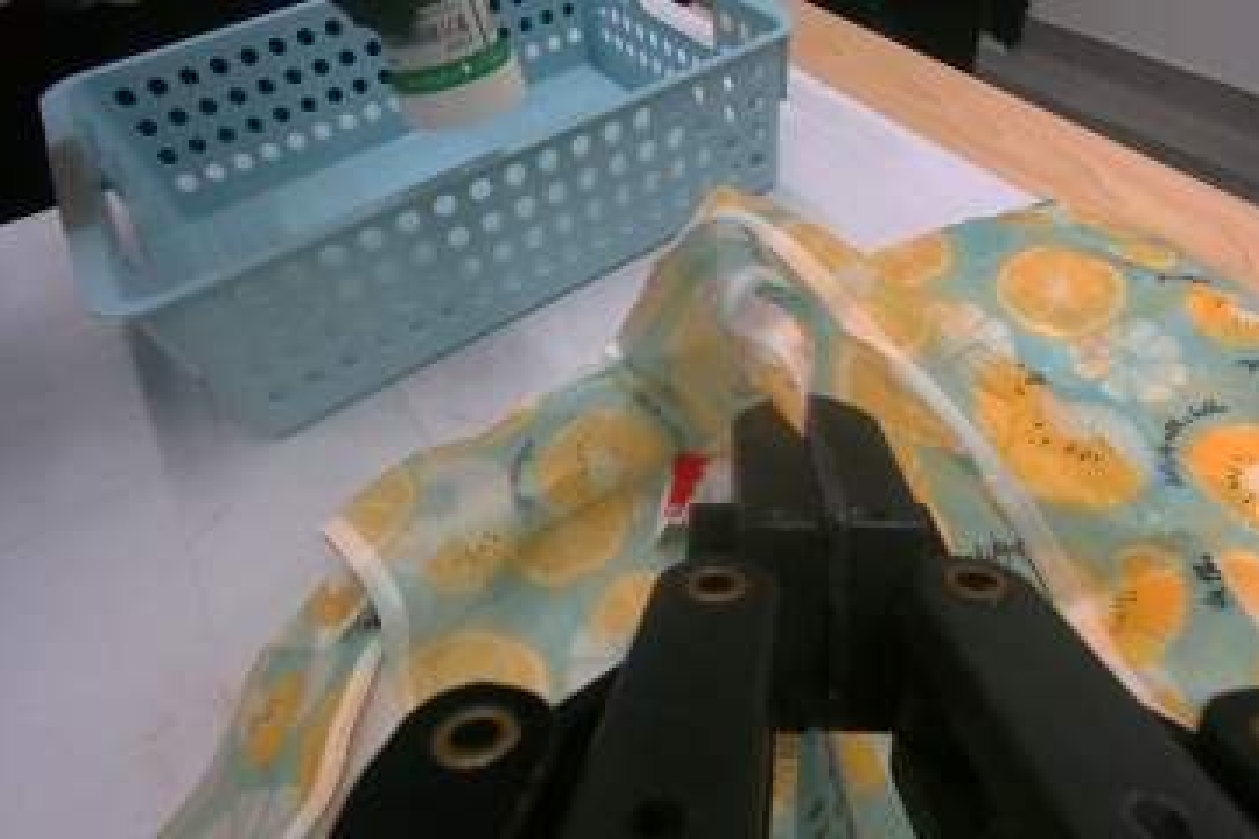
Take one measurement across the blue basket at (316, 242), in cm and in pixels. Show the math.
Real span ≈ 28.1 cm
Edges: (81, 285), (785, 65)
Span in the image = √((785 − 81)² + (285 − 65)²) = 738 px
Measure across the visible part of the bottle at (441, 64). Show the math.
Real span ≈ 3.4 cm
Edges: (394, 80), (510, 42)
Span in the image = √((510 − 394)² + (80 − 42)²) = 122 px
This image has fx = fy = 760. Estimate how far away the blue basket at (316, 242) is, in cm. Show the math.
Distance from the camera = focal length × real span / span in the image = 760 × 28.1 / 738 = 28.9 cm
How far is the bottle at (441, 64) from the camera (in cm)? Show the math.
Distance from the camera = focal length × real span / span in the image = 760 × 3.4 / 122 = 21.2 cm
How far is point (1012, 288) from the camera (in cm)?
32.3
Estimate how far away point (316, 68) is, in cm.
40.8
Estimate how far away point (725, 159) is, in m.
0.357
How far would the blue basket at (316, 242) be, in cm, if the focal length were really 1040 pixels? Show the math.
Distance from the camera = focal length × real span / span in the image = 1040 × 28.1 / 738 = 39.6 cm
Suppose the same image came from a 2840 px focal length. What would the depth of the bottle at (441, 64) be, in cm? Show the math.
Distance from the camera = focal length × real span / span in the image = 2840 × 3.4 / 122 = 79.1 cm
